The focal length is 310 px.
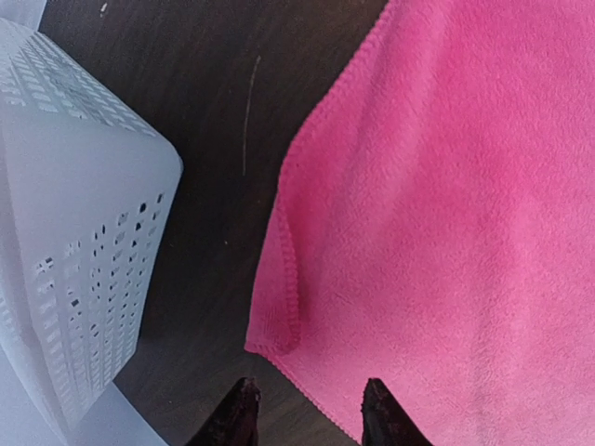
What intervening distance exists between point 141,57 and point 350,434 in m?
0.258

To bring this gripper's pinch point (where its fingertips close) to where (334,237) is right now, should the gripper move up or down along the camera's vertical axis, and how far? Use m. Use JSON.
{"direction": "up", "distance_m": 0.051}

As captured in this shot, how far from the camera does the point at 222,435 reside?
0.200 feet

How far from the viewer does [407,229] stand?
115 mm

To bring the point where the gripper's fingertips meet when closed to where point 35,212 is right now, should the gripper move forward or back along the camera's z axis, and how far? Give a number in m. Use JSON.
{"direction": "back", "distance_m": 0.025}

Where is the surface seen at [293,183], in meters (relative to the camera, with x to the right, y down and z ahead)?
(-0.005, -0.020, 0.128)

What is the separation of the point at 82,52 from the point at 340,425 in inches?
13.02

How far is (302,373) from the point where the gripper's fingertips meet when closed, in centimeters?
6.9

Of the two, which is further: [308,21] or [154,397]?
[154,397]

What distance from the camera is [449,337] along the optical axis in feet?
0.386

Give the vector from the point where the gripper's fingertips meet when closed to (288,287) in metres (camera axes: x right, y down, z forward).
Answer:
(-0.008, -0.029, 0.043)

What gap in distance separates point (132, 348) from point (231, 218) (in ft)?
0.575

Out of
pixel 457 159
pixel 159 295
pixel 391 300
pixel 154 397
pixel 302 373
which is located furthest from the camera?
pixel 154 397

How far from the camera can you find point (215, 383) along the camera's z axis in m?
0.198

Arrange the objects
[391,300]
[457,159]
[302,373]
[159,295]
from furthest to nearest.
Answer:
1. [159,295]
2. [302,373]
3. [391,300]
4. [457,159]

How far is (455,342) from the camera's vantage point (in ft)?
0.384

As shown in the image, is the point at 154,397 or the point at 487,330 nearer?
the point at 487,330

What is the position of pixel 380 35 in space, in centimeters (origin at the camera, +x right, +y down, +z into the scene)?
(2.8, -7.4, 9.9)

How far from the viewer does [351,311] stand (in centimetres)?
13.5

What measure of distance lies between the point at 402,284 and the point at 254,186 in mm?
77

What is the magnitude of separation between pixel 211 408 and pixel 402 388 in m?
0.157

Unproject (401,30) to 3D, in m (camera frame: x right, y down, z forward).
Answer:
(0.035, -0.074, 0.095)

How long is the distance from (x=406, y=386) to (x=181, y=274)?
141 millimetres

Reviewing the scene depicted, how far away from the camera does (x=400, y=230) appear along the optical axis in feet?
0.382

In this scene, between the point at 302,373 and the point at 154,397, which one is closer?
the point at 302,373

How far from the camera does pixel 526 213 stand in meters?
0.093

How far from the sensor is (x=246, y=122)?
0.436 ft
